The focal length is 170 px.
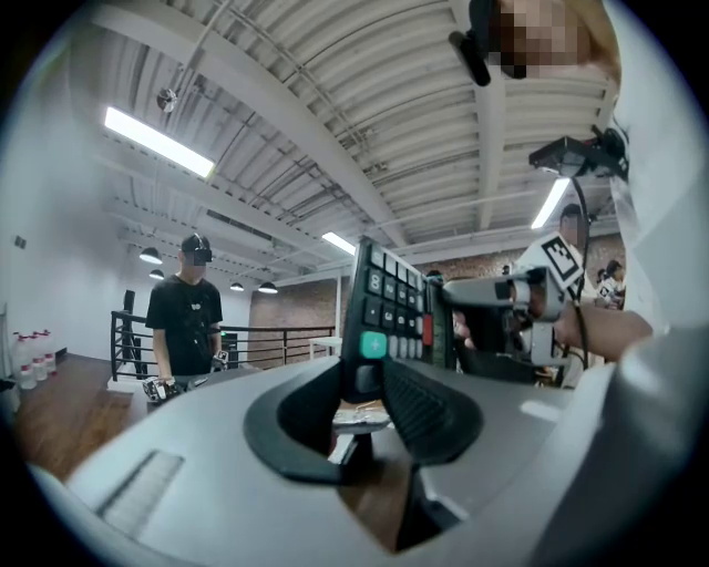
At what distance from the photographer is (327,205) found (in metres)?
2.586

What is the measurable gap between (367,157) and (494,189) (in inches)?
66.19

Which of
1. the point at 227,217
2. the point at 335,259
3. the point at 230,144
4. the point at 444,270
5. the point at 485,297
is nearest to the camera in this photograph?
the point at 485,297

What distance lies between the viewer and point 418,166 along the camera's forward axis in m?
1.805

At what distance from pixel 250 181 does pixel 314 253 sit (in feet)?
6.739

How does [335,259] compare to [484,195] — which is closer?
[484,195]

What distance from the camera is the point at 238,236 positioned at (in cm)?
279.1

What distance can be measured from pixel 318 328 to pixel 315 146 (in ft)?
11.582

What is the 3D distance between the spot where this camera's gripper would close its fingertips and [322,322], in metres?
4.539

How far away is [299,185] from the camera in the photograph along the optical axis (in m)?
2.132

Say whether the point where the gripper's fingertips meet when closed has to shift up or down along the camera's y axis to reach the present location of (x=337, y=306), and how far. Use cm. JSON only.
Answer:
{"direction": "down", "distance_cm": 68.0}

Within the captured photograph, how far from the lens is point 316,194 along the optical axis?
2.323 meters

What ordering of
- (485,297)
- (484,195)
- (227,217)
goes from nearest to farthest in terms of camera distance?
(485,297)
(484,195)
(227,217)

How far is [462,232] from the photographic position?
10.302 feet

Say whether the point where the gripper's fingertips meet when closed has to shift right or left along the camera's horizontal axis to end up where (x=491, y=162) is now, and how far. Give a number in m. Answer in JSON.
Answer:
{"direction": "right", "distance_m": 1.425}

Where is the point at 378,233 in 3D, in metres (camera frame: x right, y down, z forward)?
(0.490, -0.964, 3.487)

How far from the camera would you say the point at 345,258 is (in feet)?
14.113

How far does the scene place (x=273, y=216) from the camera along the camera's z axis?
2819 mm

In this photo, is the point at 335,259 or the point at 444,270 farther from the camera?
the point at 335,259

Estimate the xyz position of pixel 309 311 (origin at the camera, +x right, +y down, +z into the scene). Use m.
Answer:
(-1.324, 0.977, 4.701)

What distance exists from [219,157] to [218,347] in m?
2.174

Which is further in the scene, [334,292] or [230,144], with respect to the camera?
[334,292]

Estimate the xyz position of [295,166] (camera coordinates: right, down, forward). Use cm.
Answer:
(-74.8, -139.1, 179.5)

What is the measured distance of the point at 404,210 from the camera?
8.945ft

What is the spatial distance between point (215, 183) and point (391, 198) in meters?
2.696

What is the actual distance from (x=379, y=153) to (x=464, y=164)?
3.618ft

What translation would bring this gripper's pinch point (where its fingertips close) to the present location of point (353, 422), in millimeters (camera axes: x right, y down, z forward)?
(-12, 377, 297)
